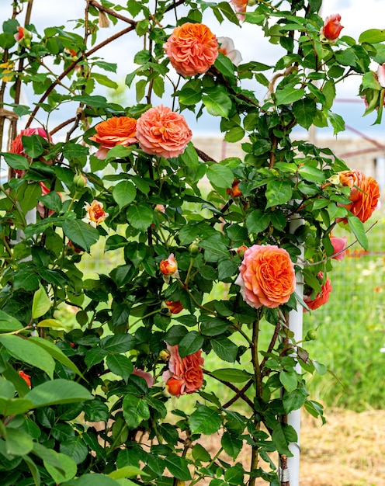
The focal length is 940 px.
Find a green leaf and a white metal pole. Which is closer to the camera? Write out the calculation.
Green leaf: pixel (57, 393), depth ≈ 105.8 cm
White metal pole: pixel (298, 335), depth ≈ 176.8 cm
Comparison: 105.8 < 176.8
Answer: green leaf
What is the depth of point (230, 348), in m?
1.623
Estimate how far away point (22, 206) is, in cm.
177.9
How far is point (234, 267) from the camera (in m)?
1.594
